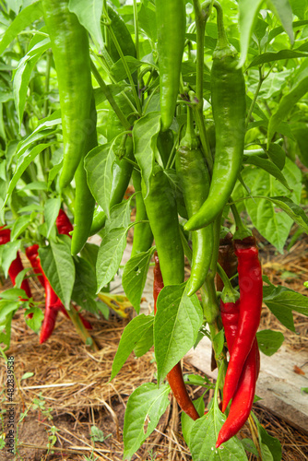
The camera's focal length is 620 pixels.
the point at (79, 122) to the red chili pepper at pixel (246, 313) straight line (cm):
23
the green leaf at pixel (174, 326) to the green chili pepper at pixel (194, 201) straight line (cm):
11
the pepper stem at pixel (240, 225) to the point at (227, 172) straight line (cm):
9
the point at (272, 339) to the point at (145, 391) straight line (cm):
15
